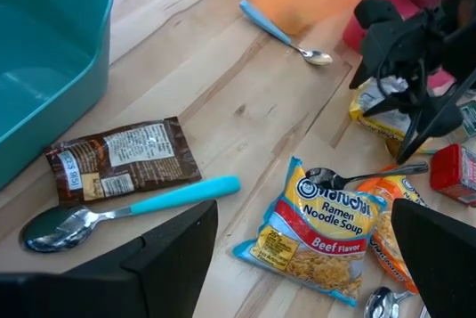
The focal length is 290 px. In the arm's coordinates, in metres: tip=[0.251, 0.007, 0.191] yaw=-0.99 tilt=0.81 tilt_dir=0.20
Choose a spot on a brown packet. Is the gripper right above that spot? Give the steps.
Brown packet: pixel (130, 159)
Where the gripper would land: (217, 253)
Error right in the picture ≈ -0.092 m
Error up in the picture ≈ 0.083 m
Picture right, in the arm's axes = (cos(yaw), sin(yaw)) = (cos(-0.99), sin(-0.99)) = (0.549, -0.836)
Picture up, in the arm's axes = (-sin(yaw), cos(yaw)) = (0.836, 0.549)
Move = error right · picture right + error up · picture up = -0.092 · (0.549, -0.836) + 0.083 · (0.836, 0.549) = (0.019, 0.122) m
Target = tip + move = (0.251, 0.007) + (0.019, 0.122) = (0.270, 0.129) m
Distance to move = √(0.019² + 0.122²) = 0.123 m
Lined up (within 0.02 m)? 0.123 ≥ 0.02, so no
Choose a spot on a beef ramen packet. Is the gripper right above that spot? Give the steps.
Beef ramen packet: pixel (308, 246)
Where the gripper would land: (217, 253)
Error right in the picture ≈ 0.080 m
Error up in the picture ≈ 0.005 m
Picture right, in the arm's axes = (cos(yaw), sin(yaw)) = (cos(-0.99), sin(-0.99)) = (0.549, -0.836)
Picture up, in the arm's axes = (-sin(yaw), cos(yaw)) = (0.836, 0.549)
Move = error right · picture right + error up · picture up = 0.080 · (0.549, -0.836) + 0.005 · (0.836, 0.549) = (0.048, -0.064) m
Target = tip + move = (0.251, 0.007) + (0.048, -0.064) = (0.299, -0.057) m
Distance to move = √(0.048² + (-0.064)²) = 0.080 m
Lined up (within 0.02 m)? 0.080 ≥ 0.02, so no
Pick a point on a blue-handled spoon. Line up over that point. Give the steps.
Blue-handled spoon: pixel (60, 228)
Where the gripper would land: (217, 253)
Error right in the picture ≈ -0.134 m
Error up in the picture ≈ 0.015 m
Picture right, in the arm's axes = (cos(yaw), sin(yaw)) = (cos(-0.99), sin(-0.99)) = (0.549, -0.836)
Picture up, in the arm's axes = (-sin(yaw), cos(yaw)) = (0.836, 0.549)
Move = error right · picture right + error up · picture up = -0.134 · (0.549, -0.836) + 0.015 · (0.836, 0.549) = (-0.061, 0.120) m
Target = tip + move = (0.251, 0.007) + (-0.061, 0.120) = (0.190, 0.127) m
Distance to move = √((-0.061)² + 0.120²) = 0.135 m
Lined up before the move (within 0.02 m)? 0.135 ≥ 0.02, so no
